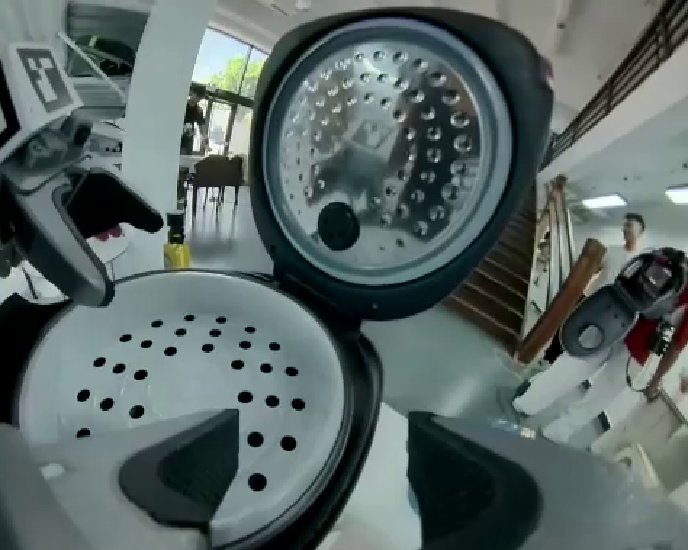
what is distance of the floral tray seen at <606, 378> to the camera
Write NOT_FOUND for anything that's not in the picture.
NOT_FOUND
